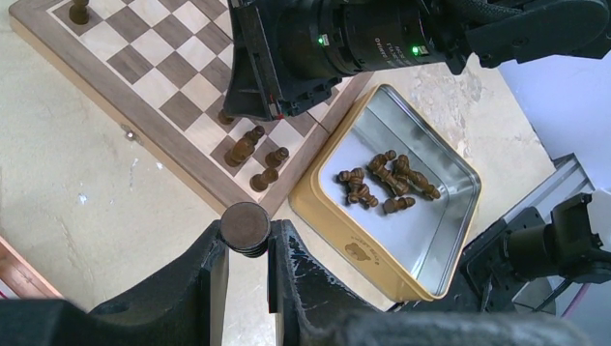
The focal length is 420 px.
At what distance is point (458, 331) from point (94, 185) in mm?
358

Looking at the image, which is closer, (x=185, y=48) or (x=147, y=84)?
(x=147, y=84)

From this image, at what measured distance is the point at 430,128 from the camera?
1.659ft

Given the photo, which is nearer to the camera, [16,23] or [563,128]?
[16,23]

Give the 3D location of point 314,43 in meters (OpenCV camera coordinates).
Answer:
(0.005, -0.082, 0.260)

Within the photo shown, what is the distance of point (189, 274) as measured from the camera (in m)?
0.091

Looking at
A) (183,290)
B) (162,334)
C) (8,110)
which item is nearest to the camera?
(162,334)

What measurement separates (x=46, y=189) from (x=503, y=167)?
60.9 centimetres

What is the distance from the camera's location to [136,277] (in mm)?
334

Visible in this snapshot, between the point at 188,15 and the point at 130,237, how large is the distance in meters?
0.225

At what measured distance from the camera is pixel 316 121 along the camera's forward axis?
45.3cm

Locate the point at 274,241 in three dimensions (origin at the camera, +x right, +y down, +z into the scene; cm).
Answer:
(-0.9, 2.0, 12.1)

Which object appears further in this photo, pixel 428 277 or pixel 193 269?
pixel 428 277

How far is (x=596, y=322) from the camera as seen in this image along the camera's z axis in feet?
2.073

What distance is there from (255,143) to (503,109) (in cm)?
49.4

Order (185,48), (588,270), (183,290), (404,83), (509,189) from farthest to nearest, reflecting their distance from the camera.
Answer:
1. (509,189)
2. (404,83)
3. (588,270)
4. (185,48)
5. (183,290)

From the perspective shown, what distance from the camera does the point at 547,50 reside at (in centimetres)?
19.9

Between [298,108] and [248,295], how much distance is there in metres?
0.182

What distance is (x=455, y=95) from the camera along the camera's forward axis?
2.133ft

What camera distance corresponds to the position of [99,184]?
0.340m

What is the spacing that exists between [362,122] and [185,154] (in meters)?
0.240

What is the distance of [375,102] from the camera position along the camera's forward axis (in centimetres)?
51.1

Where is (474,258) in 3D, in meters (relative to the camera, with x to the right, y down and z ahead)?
(0.210, 0.106, 0.537)
